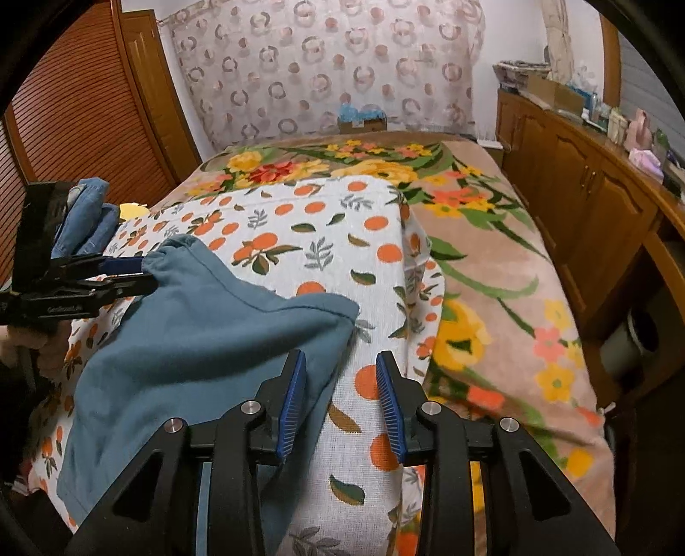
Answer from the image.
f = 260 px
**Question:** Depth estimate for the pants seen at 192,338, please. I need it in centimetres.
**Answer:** Roughly 16.1 centimetres from the viewpoint.

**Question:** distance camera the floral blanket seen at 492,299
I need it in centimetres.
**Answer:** 45.8 centimetres from the camera.

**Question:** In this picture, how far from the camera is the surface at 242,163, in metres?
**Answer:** Depth: 1.088 metres.

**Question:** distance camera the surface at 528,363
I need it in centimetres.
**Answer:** Looks like 36.7 centimetres.

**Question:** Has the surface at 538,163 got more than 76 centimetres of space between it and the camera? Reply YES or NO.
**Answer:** YES

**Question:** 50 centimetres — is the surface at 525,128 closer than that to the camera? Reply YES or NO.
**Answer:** NO

